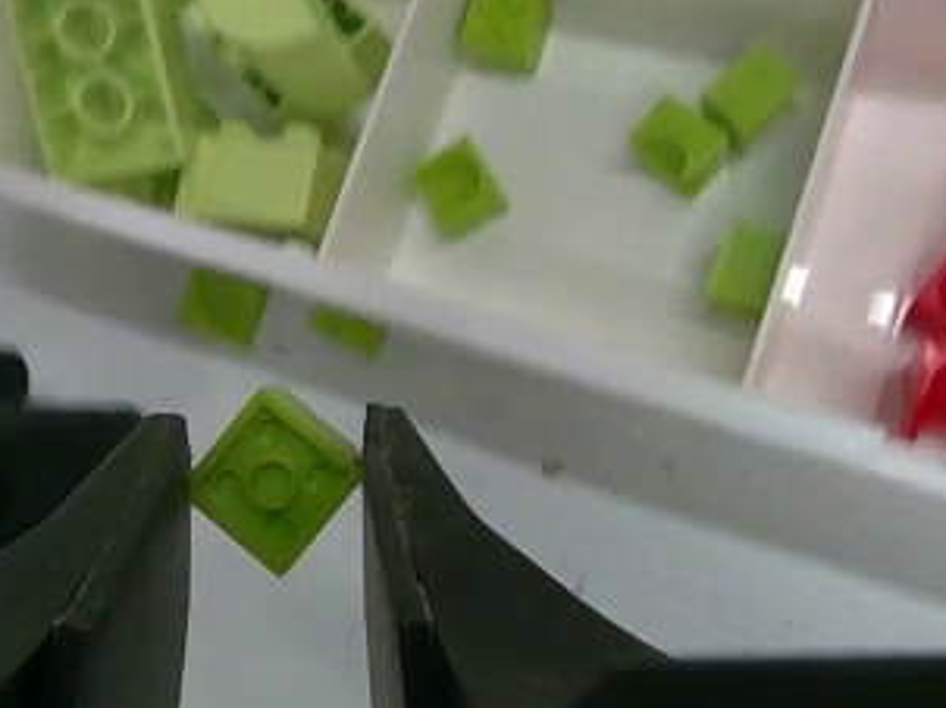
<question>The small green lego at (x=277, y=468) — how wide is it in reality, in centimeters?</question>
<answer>1.6</answer>
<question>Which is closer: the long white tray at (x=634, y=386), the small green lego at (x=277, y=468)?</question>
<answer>small green lego</answer>
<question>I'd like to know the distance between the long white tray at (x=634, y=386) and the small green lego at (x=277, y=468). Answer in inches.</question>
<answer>3.2</answer>
